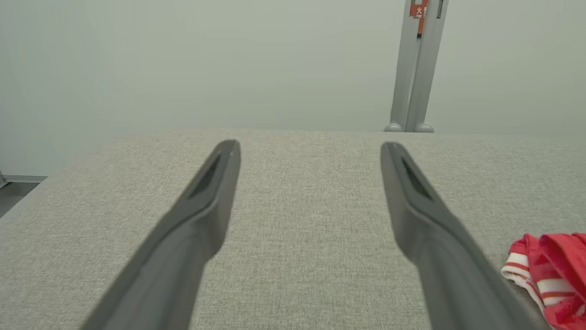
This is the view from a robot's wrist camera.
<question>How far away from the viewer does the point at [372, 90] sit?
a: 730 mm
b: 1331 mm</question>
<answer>a: 730 mm</answer>
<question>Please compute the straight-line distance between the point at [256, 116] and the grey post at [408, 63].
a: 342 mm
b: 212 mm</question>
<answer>a: 342 mm</answer>
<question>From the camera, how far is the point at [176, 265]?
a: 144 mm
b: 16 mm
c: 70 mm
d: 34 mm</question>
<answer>c: 70 mm</answer>
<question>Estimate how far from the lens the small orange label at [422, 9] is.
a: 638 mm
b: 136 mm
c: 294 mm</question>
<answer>a: 638 mm</answer>
